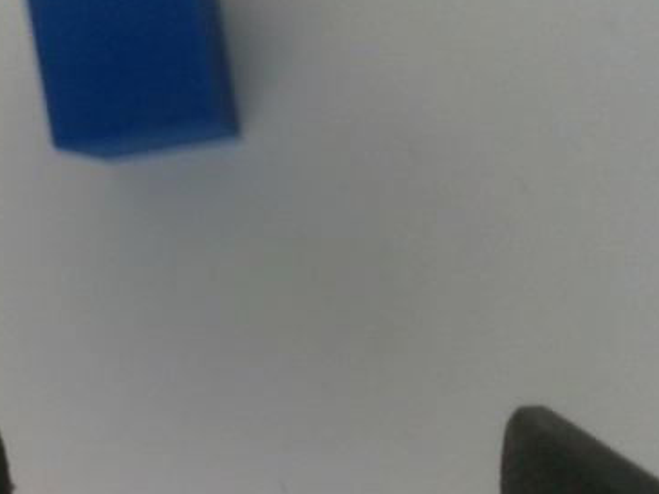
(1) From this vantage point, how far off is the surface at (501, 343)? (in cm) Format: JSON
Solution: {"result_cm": 27.6}
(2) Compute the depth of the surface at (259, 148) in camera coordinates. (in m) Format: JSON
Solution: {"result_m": 0.280}
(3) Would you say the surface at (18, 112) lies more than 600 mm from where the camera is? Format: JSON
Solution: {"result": false}
